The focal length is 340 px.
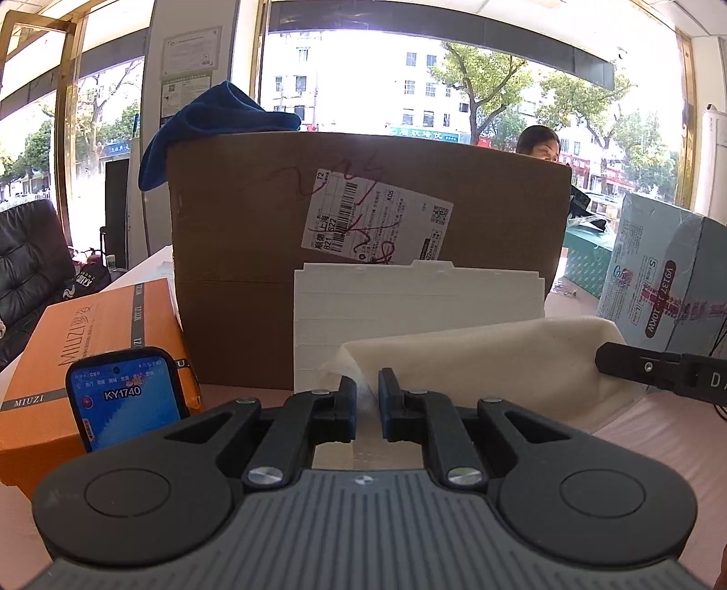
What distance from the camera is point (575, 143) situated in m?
3.119

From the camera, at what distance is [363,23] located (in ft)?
8.701

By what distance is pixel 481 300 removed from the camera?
26.4cm

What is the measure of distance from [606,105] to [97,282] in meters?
5.070

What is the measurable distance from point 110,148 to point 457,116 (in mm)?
3618

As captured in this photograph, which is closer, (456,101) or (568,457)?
(568,457)

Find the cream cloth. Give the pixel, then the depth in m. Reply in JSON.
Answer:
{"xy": [491, 359], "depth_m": 0.158}

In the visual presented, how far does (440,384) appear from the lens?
154 millimetres

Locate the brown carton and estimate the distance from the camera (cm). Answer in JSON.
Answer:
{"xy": [364, 213], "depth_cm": 30.5}

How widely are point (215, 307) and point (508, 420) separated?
0.320 meters

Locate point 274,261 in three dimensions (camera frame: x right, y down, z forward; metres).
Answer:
(-0.086, -0.034, 0.317)

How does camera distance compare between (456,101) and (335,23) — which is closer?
(335,23)

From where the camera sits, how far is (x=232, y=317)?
0.339 metres

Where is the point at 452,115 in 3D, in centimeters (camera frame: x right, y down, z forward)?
(95.3, -194.5, 321.3)

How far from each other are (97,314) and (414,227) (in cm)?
37.5

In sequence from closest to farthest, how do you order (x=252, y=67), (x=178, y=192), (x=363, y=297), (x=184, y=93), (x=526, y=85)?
1. (x=363, y=297)
2. (x=178, y=192)
3. (x=184, y=93)
4. (x=252, y=67)
5. (x=526, y=85)

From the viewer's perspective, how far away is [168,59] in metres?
1.129

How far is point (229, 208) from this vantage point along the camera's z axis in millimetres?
295

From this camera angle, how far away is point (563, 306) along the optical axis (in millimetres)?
665
